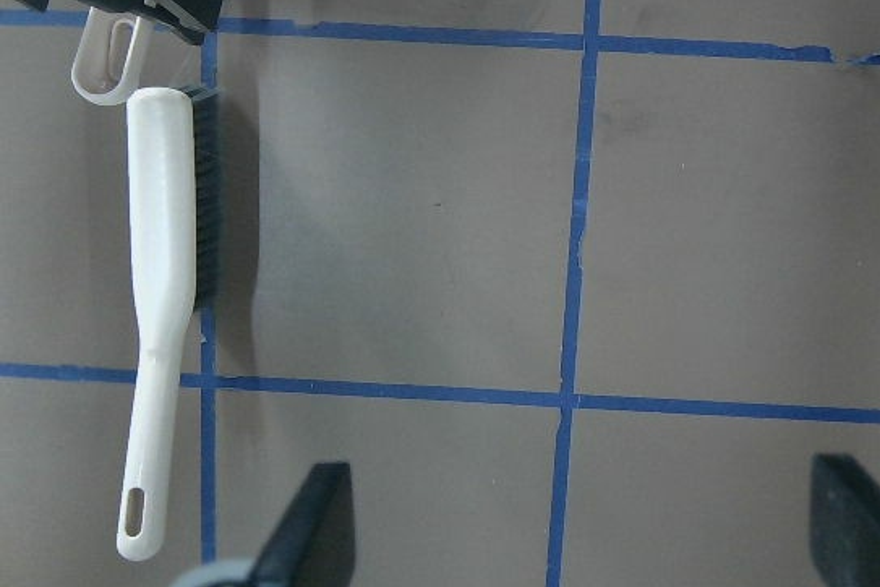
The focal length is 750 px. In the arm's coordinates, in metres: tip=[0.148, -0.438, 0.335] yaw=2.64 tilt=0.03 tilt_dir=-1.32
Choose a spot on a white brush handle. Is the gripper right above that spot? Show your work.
White brush handle: pixel (159, 122)
Going straight down, the gripper lands at: (552, 254)
Offset right in the image ≈ -0.225 m
Offset up in the image ≈ 0.089 m
Image right, in the arm's axes = (cos(yaw), sin(yaw)) = (cos(2.64), sin(2.64)) = (-0.877, 0.481)
Image up, in the arm's axes = (-sin(yaw), cos(yaw)) = (-0.481, -0.877)
Move = offset right × image right + offset up × image up = -0.225 × (-0.877, 0.481) + 0.089 × (-0.481, -0.877) = (0.155, -0.186) m
New position = tip + move = (0.148, -0.438) + (0.155, -0.186) = (0.303, -0.624) m
Length of the move = √(0.155² + (-0.186)²) = 0.242 m
Lined up (within 0.02 m)? 0.242 ≥ 0.02, so no
